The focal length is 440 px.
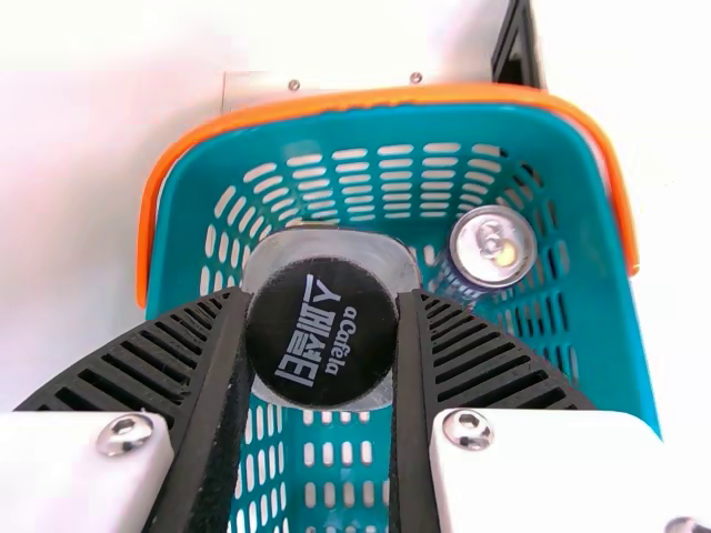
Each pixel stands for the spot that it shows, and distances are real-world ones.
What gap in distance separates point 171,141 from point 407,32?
28.1 cm

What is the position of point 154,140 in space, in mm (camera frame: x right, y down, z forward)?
(-224, -134, 482)

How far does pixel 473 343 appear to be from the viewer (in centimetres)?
9.9

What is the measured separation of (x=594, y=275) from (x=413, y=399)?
0.20 m

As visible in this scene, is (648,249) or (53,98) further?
(53,98)

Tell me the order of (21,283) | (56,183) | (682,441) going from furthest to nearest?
1. (56,183)
2. (21,283)
3. (682,441)

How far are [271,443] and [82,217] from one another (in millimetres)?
317

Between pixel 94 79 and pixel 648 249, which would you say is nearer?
pixel 648 249

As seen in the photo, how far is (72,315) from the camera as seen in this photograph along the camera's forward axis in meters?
0.44

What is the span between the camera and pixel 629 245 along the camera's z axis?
0.22 metres

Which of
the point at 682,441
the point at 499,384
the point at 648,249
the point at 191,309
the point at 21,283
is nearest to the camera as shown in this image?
the point at 499,384

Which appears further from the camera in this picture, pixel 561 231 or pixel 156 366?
pixel 561 231

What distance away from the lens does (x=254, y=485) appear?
1.082ft

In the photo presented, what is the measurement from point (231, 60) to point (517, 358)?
48.9 centimetres

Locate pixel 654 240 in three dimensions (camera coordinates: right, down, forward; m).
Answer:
(0.199, -0.013, 0.285)

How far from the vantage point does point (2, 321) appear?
43.7cm

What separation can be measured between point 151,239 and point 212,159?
0.223ft

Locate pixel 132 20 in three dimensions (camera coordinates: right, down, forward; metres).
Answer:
(-0.233, -0.250, 0.448)

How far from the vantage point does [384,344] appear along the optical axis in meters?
0.11

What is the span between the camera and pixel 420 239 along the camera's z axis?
0.44 metres

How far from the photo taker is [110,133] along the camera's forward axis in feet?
1.59

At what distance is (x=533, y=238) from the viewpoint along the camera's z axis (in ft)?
0.91

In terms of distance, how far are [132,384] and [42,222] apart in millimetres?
483
